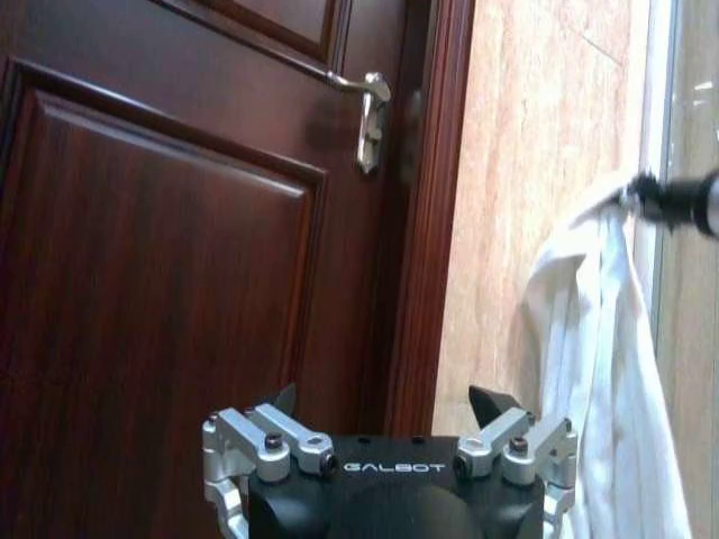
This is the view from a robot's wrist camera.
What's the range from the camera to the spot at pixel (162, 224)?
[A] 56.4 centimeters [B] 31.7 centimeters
[A]

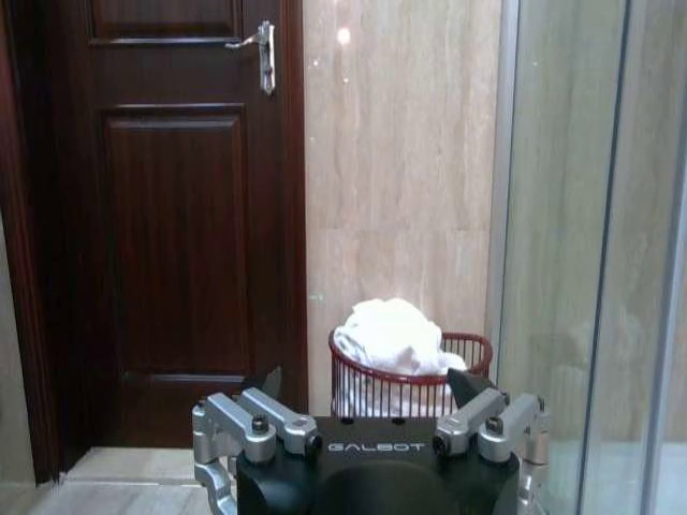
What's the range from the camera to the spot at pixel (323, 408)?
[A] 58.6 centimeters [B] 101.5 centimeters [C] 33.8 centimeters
[B]

